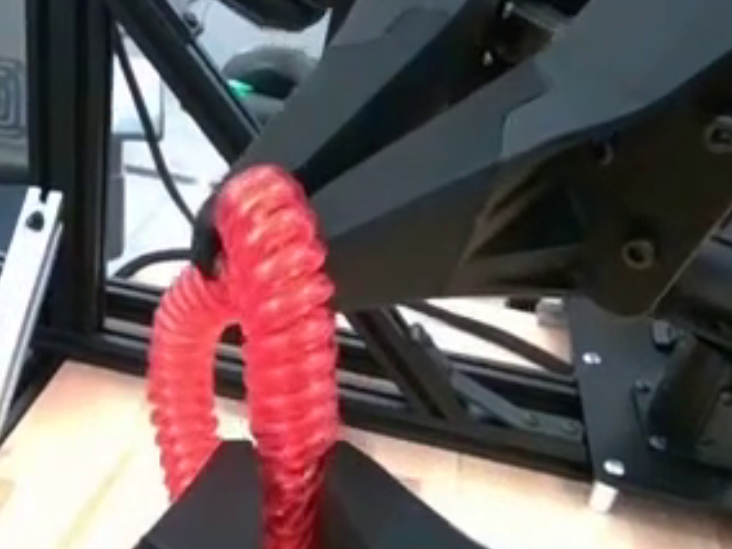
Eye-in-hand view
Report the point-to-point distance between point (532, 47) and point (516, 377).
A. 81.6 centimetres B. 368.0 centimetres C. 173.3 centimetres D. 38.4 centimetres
D

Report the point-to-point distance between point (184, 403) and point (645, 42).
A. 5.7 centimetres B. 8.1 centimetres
B

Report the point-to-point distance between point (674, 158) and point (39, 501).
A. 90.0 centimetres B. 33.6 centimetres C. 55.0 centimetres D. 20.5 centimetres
B

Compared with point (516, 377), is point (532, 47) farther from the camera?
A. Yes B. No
B

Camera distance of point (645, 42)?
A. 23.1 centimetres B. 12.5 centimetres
B

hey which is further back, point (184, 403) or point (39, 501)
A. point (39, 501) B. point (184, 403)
A

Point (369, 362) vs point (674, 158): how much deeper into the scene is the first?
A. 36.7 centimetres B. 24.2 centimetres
A

